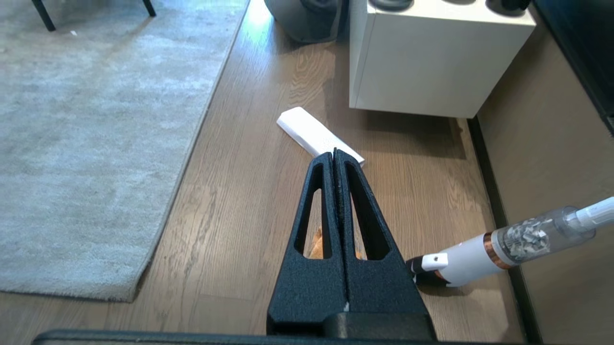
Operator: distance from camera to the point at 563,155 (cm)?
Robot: Roughly 64.4 cm.
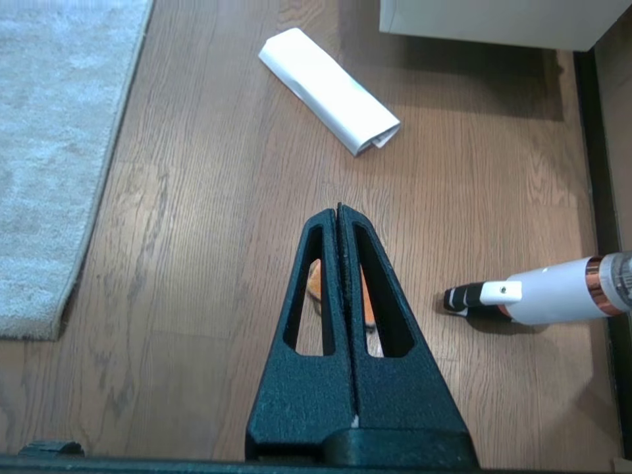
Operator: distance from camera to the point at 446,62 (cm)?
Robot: Roughly 88.0 cm.
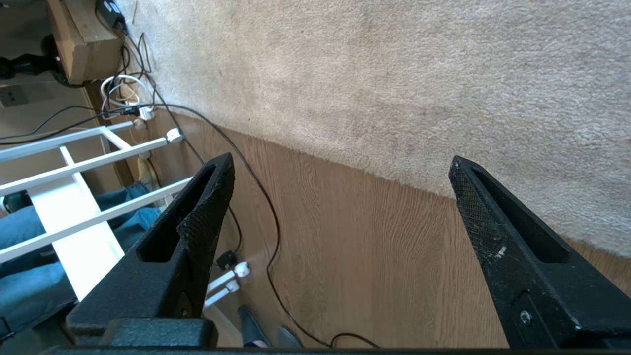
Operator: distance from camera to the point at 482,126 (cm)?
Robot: Roughly 34.5 cm.
